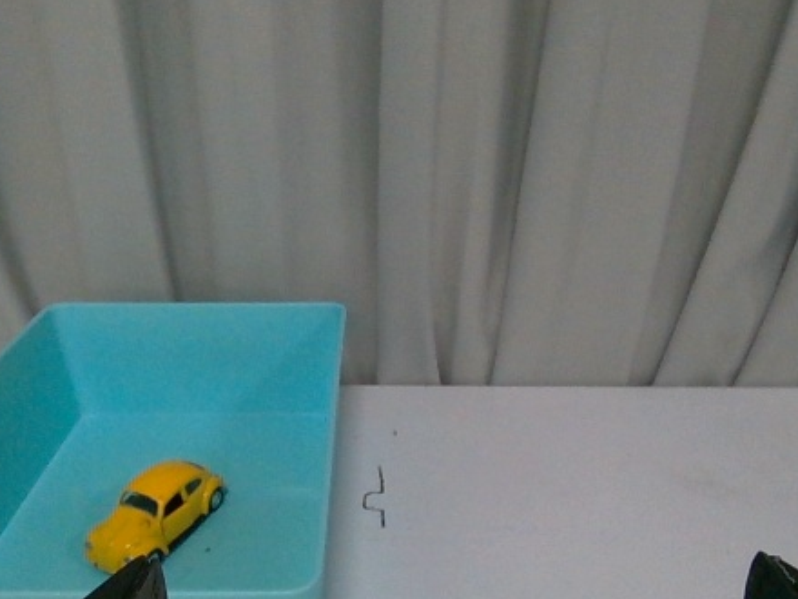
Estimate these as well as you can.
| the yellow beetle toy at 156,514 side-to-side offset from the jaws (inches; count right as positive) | -5.5 |
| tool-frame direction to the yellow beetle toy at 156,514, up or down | down |
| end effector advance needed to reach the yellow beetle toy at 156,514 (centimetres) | 26.4 |
